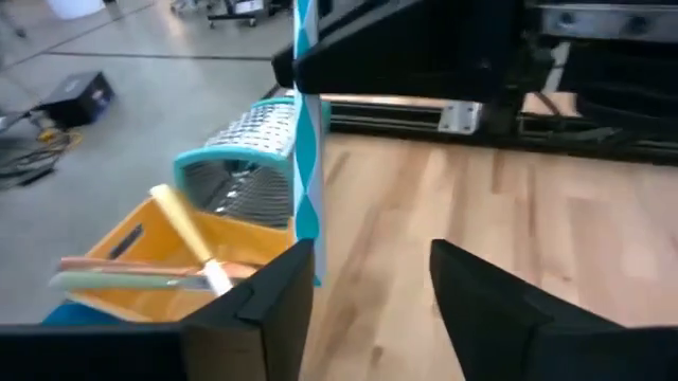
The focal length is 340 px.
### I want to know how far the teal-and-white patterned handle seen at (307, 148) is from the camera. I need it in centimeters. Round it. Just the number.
12

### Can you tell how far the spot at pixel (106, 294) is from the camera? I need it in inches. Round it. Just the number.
13

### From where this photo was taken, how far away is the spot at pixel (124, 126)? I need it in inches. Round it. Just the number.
102

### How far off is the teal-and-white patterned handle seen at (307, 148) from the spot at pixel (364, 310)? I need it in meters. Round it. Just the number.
0.26

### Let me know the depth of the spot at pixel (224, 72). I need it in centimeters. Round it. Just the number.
307

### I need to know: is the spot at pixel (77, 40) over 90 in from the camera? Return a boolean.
True

